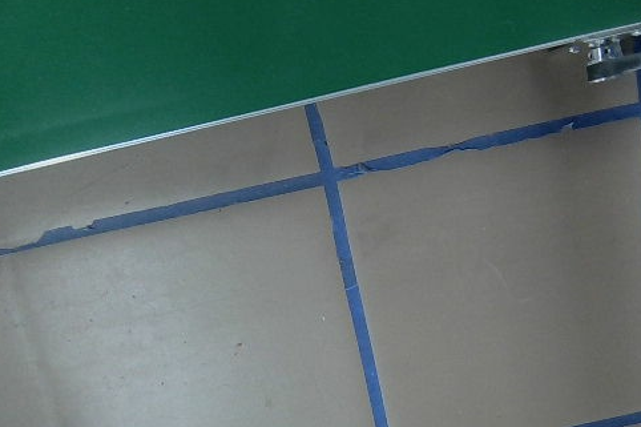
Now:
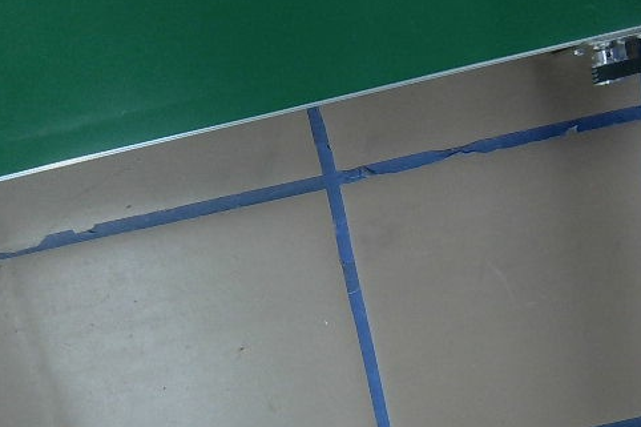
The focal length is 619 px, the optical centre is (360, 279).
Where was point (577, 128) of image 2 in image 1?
[573, 125]
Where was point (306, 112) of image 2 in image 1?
[304, 108]
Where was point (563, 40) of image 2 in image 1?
[558, 37]
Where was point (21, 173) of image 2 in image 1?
[21, 168]
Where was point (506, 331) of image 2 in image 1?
[502, 328]
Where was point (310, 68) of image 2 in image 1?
[308, 64]
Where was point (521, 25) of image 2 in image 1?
[517, 23]
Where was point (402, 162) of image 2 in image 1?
[399, 159]
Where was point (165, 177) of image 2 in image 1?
[164, 173]
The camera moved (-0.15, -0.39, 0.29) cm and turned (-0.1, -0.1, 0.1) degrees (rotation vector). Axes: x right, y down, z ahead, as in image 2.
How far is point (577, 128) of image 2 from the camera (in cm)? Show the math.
Match in image 1: (573, 125)
Lens distortion: small
With the camera's turn undone = (573, 125) rotated by (0.1, 0.1, -0.1) degrees = (574, 123)
Shift in y = 123 - 128 = -5 px, too small to triangulate
Depth by eye ≈ 44.8 cm
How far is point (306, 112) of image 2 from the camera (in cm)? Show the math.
Match in image 1: (304, 108)
Lens distortion: small
With the camera's turn undone = (304, 108) rotated by (0.1, 0.1, -0.1) degrees = (305, 107)
Shift in y = 107 - 112 = -5 px, too small to triangulate
Depth by eye ≈ 43.9 cm
